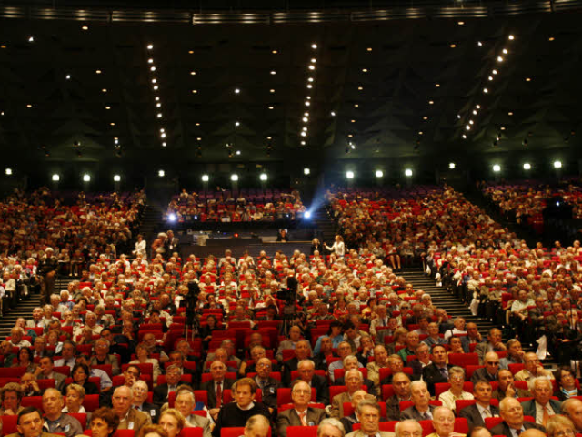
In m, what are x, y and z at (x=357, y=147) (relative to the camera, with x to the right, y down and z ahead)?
(3.10, -3.32, 26.43)

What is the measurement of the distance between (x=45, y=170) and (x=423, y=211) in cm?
1805

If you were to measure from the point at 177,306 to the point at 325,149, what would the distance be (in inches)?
653

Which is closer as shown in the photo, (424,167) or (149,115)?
(149,115)

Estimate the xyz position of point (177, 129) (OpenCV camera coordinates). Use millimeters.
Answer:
(-4854, -3800, 24180)

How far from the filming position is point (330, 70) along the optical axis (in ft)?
65.7

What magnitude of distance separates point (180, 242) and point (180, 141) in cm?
714

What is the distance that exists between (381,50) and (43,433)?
1705cm

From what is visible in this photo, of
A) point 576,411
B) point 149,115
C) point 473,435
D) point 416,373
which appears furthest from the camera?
point 149,115

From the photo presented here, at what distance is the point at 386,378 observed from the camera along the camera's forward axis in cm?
659

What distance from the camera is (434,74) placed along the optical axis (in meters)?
20.7

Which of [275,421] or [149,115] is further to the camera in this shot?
[149,115]

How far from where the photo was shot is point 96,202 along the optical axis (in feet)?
80.9

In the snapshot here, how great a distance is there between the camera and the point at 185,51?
18.6 m

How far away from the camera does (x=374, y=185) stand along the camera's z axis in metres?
28.5

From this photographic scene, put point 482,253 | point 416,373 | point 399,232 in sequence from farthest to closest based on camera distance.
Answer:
point 399,232 > point 482,253 > point 416,373

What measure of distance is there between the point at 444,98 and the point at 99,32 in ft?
42.8

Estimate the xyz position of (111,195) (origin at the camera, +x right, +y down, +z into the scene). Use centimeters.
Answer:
(-814, -105, 2550)

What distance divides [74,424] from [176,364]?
5.25 ft

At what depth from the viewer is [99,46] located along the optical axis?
18051 mm

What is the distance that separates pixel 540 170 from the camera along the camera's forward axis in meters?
28.2

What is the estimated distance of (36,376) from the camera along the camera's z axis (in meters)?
6.67

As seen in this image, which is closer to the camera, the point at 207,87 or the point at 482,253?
the point at 482,253
